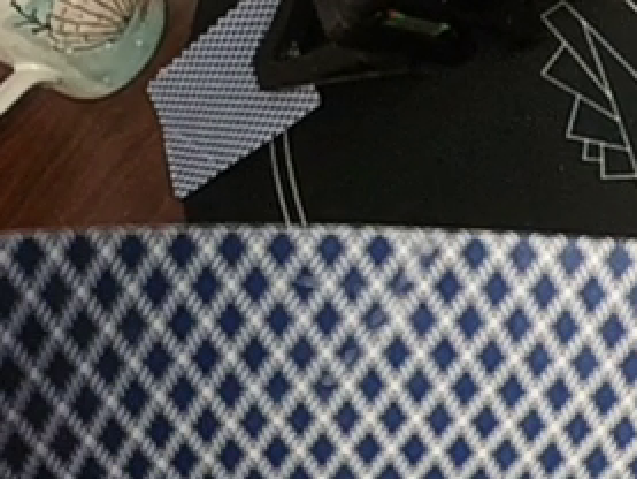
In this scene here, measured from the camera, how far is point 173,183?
0.34 metres

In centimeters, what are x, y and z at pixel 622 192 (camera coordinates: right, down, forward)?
(11.3, -1.7, 27.4)

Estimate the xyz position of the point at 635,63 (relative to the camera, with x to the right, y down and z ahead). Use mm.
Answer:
(125, -69, 282)

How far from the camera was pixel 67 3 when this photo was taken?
30.2cm

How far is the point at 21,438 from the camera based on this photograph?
2.31 inches

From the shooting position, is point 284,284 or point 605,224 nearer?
point 284,284

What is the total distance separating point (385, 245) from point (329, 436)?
0.02 metres

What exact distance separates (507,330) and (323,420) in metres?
0.02

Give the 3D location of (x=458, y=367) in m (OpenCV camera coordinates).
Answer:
(0.012, 0.011, 0.062)

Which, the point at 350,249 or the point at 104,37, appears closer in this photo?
the point at 350,249

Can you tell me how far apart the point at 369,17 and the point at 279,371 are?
0.17m

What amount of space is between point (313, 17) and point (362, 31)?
0.08 m

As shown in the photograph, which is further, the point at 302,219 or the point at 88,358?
the point at 302,219

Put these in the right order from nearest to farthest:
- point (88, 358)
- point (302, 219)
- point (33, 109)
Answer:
point (88, 358)
point (302, 219)
point (33, 109)

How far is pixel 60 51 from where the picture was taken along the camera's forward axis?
0.32 meters

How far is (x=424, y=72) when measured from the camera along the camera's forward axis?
31.1cm

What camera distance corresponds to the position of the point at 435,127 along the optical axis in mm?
305

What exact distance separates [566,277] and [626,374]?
0.01 meters

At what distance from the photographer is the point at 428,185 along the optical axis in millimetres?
301

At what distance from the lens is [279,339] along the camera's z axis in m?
0.06

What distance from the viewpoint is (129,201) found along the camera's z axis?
35.1cm

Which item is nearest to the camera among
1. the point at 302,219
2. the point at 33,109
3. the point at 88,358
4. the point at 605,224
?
the point at 88,358

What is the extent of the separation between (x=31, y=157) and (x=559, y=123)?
10.22 inches
